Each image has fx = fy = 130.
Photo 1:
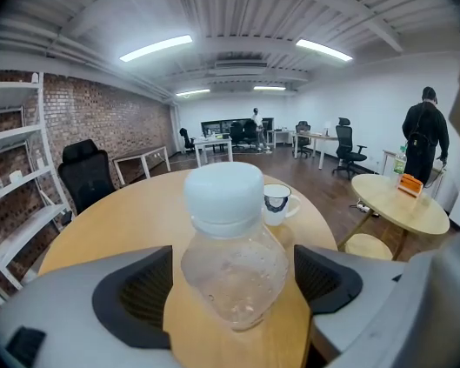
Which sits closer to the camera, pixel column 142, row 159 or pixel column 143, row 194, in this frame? pixel column 143, row 194
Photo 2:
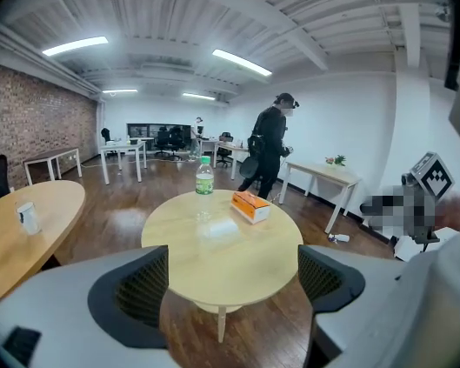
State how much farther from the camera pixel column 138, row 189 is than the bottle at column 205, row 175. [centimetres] 178 centimeters
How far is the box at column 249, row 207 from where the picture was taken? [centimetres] 49 centimeters
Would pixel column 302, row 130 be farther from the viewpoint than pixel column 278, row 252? yes
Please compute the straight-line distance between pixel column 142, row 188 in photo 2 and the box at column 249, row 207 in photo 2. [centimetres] 247 centimeters
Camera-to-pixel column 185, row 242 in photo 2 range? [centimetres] 38 centimeters
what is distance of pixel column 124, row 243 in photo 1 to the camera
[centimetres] 31 centimeters
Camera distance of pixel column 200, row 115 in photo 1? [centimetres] 562 centimeters
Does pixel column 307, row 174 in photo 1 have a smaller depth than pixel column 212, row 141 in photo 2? yes
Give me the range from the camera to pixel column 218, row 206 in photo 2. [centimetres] 60 centimeters
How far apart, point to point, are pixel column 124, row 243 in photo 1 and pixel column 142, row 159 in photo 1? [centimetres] 260 centimeters
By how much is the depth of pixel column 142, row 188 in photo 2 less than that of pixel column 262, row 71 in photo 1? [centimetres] 83 centimeters
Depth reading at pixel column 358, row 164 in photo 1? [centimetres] 259 centimeters
